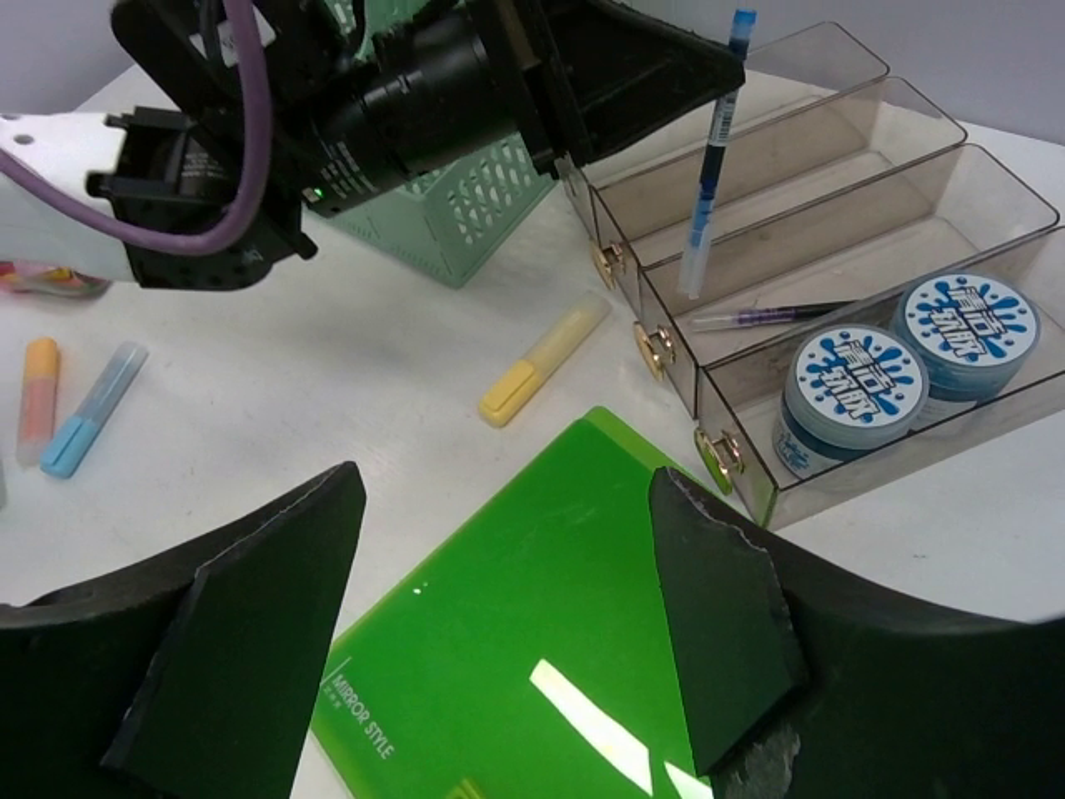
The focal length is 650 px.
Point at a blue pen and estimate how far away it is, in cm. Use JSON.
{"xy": [60, 458], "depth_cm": 47.7}
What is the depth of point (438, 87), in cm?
26.8
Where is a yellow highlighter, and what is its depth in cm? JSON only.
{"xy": [559, 342], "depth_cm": 44.2}
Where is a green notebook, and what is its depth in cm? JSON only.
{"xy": [511, 673], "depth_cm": 34.7}
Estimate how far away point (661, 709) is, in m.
0.324
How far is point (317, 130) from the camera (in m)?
0.273
